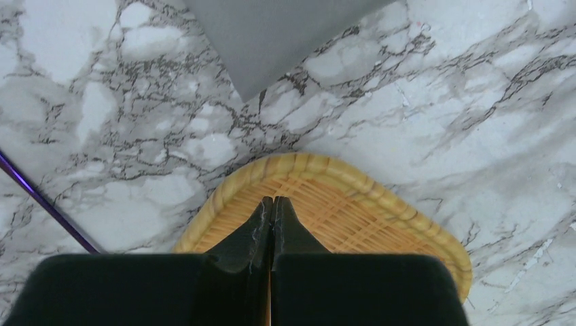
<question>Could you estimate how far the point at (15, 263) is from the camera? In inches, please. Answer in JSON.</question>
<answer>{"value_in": 8.7}</answer>
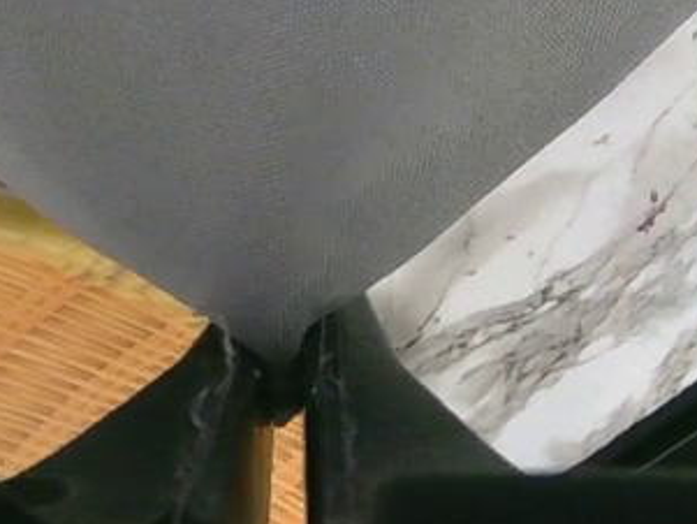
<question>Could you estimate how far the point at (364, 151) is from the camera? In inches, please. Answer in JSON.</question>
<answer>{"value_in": 5.6}</answer>
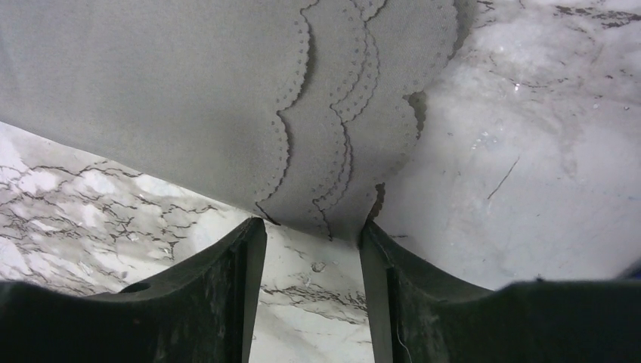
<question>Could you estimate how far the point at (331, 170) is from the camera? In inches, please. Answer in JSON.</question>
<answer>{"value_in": 5.2}</answer>
